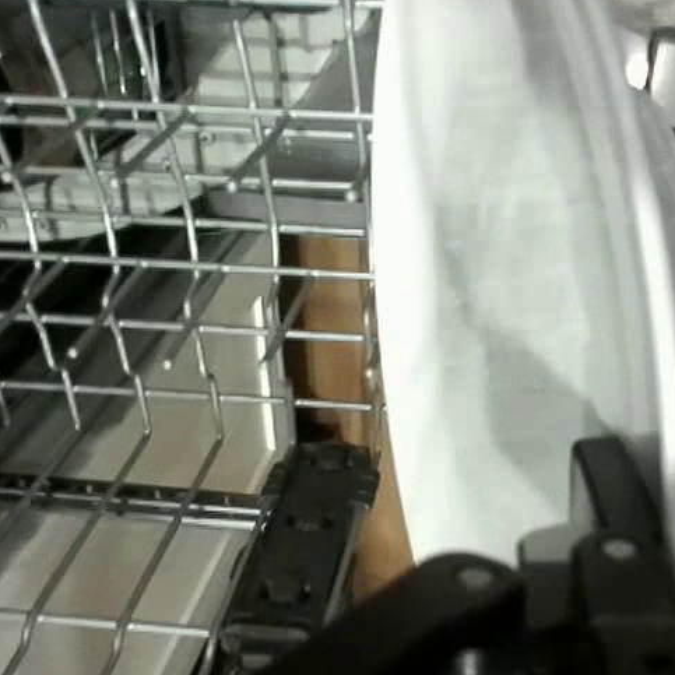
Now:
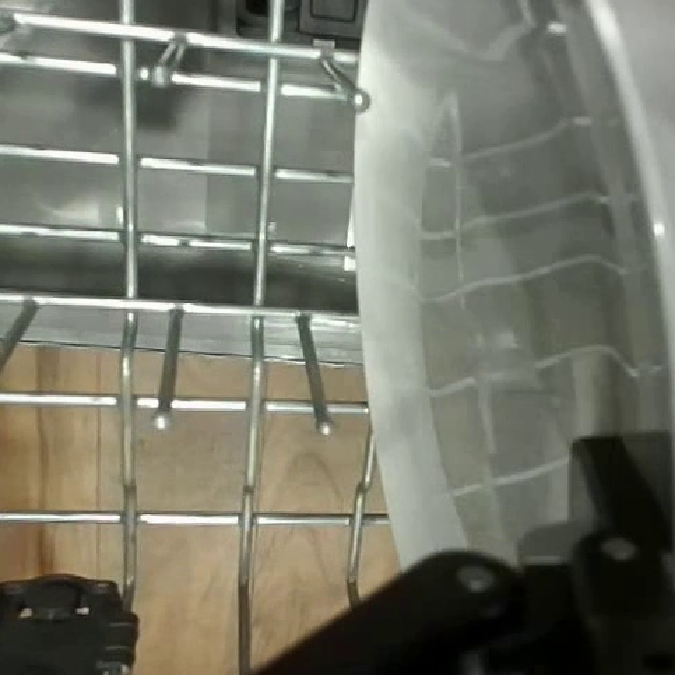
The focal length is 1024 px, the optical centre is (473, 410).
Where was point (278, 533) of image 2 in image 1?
hidden
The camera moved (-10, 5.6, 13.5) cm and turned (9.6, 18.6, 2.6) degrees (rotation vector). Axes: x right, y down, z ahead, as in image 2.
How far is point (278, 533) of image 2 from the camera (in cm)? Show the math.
Same point in image 1: hidden, so can't triangulate
Depth ~ 110.7 cm
